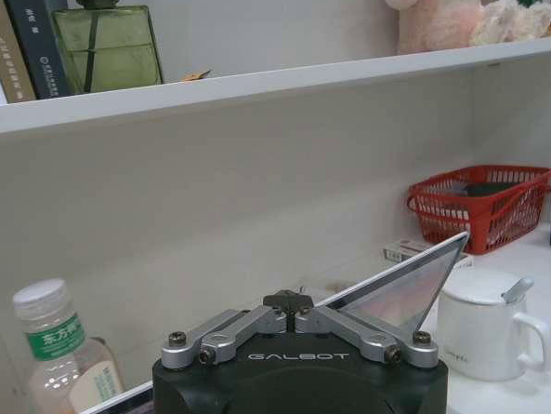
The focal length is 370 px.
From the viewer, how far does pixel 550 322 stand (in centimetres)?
45.9

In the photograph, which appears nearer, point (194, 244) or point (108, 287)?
point (108, 287)

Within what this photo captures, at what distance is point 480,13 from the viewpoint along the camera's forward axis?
1.684 ft

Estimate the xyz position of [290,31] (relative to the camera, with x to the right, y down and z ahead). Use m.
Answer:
(0.023, -0.278, 0.586)

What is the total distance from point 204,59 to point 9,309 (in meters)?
0.422

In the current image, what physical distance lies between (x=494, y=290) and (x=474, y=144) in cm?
56.5

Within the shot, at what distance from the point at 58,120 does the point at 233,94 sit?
0.135 m

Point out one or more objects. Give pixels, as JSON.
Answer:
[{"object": "screen", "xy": [406, 291]}]

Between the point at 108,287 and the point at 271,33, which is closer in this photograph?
the point at 108,287

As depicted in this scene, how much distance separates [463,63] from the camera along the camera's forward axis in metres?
0.445

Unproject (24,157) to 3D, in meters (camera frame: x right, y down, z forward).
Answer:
(-0.306, -0.060, 0.439)

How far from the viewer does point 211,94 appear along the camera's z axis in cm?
30.2

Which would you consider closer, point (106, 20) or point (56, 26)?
point (56, 26)

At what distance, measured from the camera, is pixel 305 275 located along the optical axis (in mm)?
668

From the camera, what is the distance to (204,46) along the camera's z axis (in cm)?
52.5

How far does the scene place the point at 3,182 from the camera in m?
0.432

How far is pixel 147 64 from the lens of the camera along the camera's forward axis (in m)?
0.380

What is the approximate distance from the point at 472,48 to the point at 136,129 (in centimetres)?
43.6
